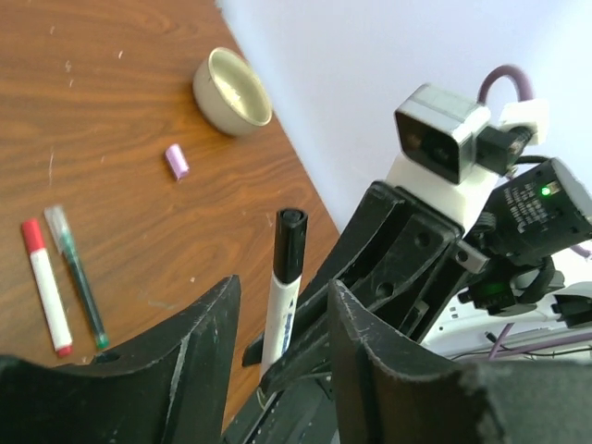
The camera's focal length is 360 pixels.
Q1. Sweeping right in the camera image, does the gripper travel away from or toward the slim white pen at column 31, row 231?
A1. Away from.

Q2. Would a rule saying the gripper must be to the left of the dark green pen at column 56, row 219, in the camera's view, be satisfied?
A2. No.

